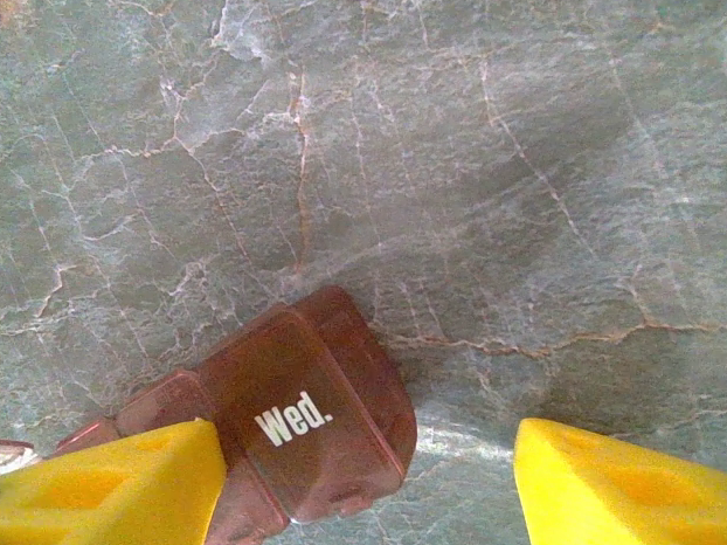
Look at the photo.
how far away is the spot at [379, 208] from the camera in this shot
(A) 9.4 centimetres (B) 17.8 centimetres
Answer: (A)
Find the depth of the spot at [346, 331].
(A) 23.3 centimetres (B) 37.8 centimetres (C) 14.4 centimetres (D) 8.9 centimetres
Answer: (D)
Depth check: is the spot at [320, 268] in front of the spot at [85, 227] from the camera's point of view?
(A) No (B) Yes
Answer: (B)
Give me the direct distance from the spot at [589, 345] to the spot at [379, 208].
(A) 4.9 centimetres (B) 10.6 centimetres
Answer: (A)
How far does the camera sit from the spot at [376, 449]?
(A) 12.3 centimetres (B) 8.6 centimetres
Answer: (B)
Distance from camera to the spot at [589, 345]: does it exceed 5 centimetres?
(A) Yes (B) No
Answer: (A)
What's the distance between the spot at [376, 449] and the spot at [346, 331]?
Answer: 2.3 centimetres
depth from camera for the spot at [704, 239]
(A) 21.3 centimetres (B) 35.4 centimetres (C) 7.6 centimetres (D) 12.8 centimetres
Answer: (C)
